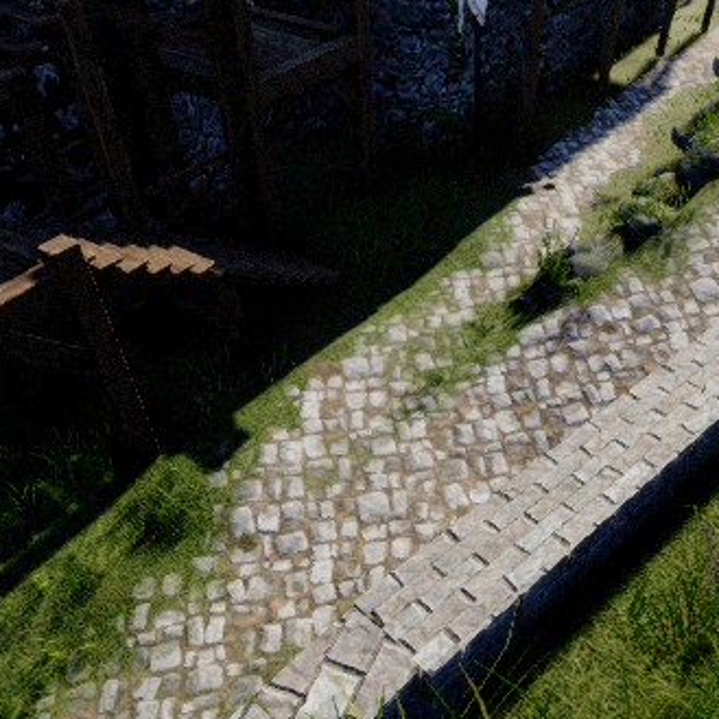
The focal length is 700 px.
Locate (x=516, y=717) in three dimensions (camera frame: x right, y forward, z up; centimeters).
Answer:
(74, 301, -170)

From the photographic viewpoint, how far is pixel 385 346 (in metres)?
11.6

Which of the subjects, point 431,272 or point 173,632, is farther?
point 431,272

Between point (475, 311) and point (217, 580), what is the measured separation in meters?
6.37

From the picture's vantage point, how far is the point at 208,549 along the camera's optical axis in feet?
28.8

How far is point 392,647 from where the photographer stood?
2828 millimetres

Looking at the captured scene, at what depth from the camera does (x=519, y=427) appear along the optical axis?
386 inches

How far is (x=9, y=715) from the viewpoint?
740 cm

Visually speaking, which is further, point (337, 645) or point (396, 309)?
point (396, 309)

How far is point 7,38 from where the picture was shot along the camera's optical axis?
31.2 ft

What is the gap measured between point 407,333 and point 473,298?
158 centimetres

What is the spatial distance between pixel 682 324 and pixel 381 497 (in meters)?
5.35

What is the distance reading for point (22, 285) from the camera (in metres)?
7.75

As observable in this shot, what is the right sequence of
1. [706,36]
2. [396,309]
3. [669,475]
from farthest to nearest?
[706,36] > [396,309] > [669,475]

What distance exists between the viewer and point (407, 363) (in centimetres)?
1119

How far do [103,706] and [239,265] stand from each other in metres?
6.21

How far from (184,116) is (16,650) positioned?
11.3 metres

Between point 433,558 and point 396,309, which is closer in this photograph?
point 433,558

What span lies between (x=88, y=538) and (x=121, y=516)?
0.47 meters

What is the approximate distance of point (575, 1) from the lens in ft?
66.0

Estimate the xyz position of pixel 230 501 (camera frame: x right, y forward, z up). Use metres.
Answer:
(-1.65, 9.23, -1.92)

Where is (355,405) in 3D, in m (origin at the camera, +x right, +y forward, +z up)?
(-0.02, 10.53, -0.76)

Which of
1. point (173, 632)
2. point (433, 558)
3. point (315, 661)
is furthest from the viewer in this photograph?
point (173, 632)
